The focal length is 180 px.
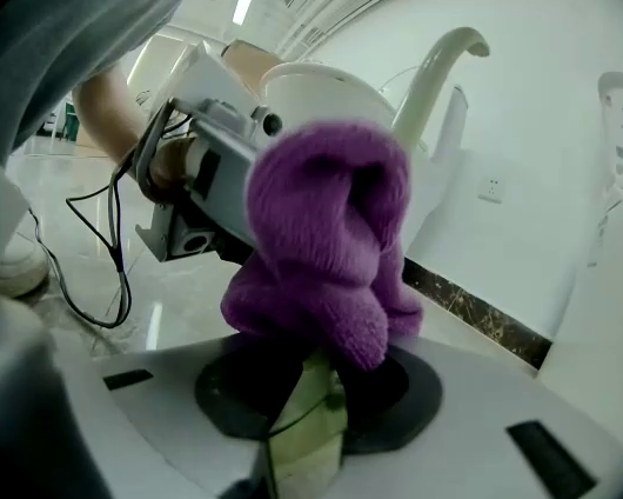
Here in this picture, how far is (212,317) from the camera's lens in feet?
0.732

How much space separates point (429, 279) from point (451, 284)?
8.4cm

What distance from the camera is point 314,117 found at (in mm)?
254

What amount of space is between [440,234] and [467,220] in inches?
4.32

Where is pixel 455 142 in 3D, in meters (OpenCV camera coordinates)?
(0.448, -0.324, 0.398)

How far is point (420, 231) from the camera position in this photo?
0.629 metres

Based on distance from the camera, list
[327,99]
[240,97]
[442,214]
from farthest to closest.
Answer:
[442,214] → [327,99] → [240,97]

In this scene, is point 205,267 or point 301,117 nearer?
point 301,117

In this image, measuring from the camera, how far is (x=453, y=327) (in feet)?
1.347

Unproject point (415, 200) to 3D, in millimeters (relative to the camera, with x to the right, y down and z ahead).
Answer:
(282, -129, 425)

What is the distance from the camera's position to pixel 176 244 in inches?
4.20

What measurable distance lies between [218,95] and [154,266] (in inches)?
12.09

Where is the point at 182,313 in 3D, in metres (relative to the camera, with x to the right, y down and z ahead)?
(-0.172, 0.088, 0.204)

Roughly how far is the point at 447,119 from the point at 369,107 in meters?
0.316

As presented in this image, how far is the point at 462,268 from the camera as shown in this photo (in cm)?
49.0

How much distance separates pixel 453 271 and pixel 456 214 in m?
0.202

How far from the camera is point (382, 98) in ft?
0.773

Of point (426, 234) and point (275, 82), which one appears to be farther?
point (426, 234)

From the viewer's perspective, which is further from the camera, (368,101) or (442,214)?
(442,214)

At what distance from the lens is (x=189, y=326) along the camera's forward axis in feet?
0.633

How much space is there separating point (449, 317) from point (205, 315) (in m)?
0.662

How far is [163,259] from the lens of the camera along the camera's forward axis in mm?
107

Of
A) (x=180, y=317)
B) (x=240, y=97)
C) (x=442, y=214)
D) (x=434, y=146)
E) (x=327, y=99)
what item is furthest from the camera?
(x=442, y=214)
